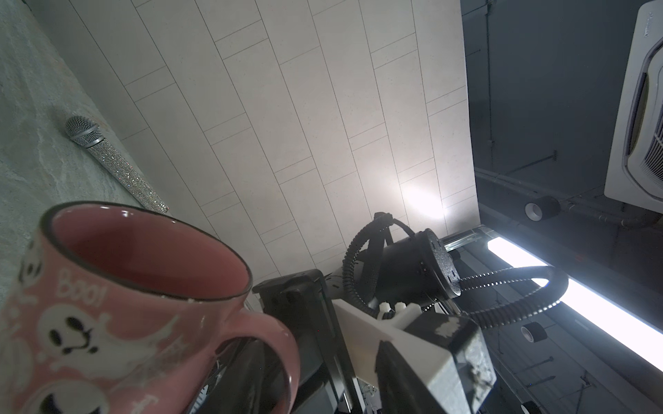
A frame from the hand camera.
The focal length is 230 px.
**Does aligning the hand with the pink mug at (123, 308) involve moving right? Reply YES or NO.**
NO

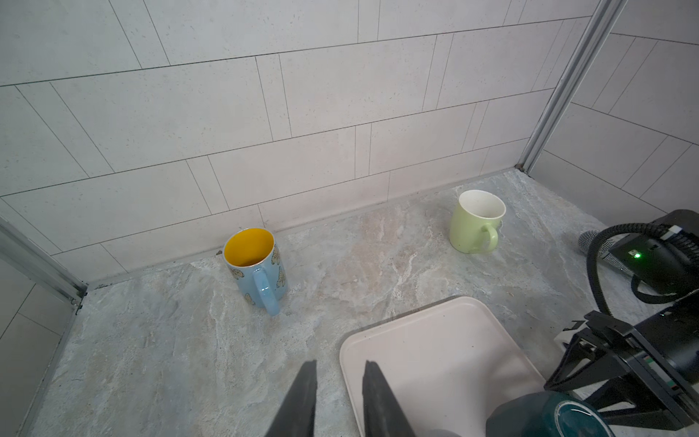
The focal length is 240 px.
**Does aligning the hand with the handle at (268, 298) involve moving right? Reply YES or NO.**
NO

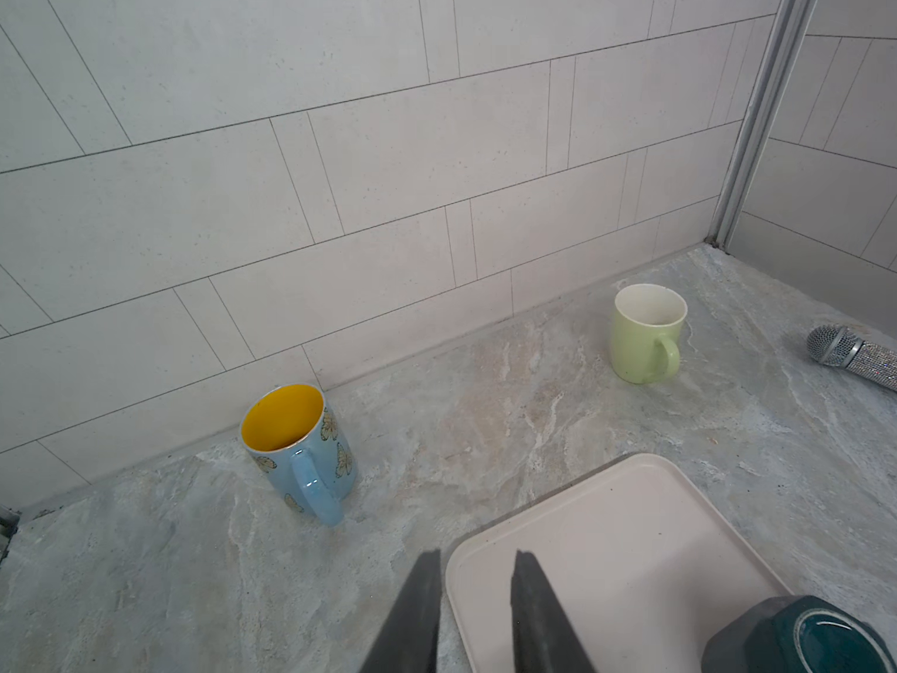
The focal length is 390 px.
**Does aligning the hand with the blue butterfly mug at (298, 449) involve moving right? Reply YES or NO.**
NO

